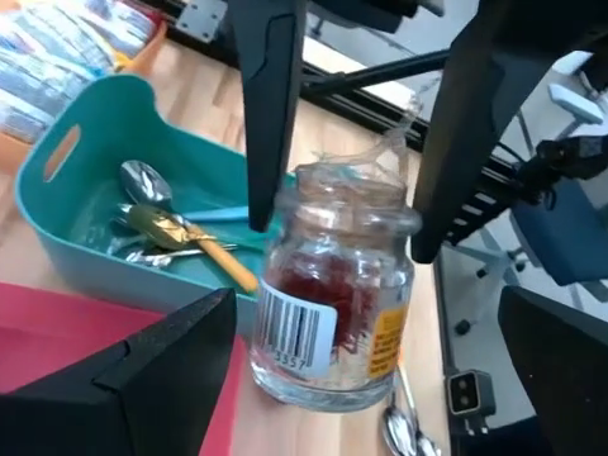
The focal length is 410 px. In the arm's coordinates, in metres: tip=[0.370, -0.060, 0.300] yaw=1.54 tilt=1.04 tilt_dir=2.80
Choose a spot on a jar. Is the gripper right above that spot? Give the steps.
Jar: pixel (336, 280)
Spot straight below the gripper: (370, 303)
Offset right in the image ≈ -0.016 m
Offset up in the image ≈ -0.002 m
Image right, in the arm's axes = (cos(yaw), sin(yaw)) = (cos(1.54), sin(1.54)) = (0.031, 1.000)
Image up, in the arm's axes = (-sin(yaw), cos(yaw)) = (-1.000, 0.031)
Move = offset right · image right + offset up · image up = -0.016 · (0.031, 1.000) + (-0.002) · (-1.000, 0.031) = (0.002, -0.016) m
Goal = tip + move = (0.370, -0.060) + (0.002, -0.016) = (0.372, -0.076) m
Distance to move = √(0.002² + (-0.016)²) = 0.016 m
Lined up (within 0.02 m)? 0.016 < 0.02, so yes
